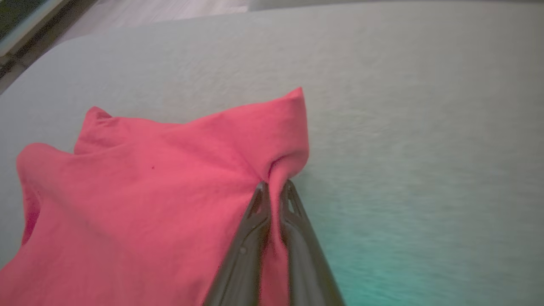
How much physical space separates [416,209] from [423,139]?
0.047 m

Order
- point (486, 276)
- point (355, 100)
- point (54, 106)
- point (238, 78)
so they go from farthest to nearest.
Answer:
1. point (54, 106)
2. point (238, 78)
3. point (355, 100)
4. point (486, 276)

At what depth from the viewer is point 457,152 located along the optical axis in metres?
0.122

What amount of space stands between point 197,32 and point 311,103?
0.674ft

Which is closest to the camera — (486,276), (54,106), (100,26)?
(486,276)

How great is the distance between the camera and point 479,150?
0.120 m

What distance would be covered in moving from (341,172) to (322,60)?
0.110m

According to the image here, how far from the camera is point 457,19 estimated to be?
0.183 metres

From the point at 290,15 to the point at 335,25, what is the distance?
62 millimetres

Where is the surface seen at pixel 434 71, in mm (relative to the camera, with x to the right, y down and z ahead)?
(123, -75, 153)

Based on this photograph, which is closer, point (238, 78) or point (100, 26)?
point (238, 78)

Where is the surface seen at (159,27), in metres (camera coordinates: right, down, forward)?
(-0.168, -0.213, 0.304)

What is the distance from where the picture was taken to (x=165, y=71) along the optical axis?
22.8cm

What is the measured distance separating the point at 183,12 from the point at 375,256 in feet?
4.911

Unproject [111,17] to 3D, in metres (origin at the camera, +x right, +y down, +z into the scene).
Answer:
(-1.100, -1.047, 1.368)

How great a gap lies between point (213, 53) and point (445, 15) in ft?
0.766

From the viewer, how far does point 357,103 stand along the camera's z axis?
0.498ft

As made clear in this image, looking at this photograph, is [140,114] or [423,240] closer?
[423,240]

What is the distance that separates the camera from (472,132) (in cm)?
12.6

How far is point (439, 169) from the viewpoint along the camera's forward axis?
120mm

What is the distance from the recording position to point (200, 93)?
194mm

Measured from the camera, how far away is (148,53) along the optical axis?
26.2 centimetres

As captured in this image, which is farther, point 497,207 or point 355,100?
point 355,100
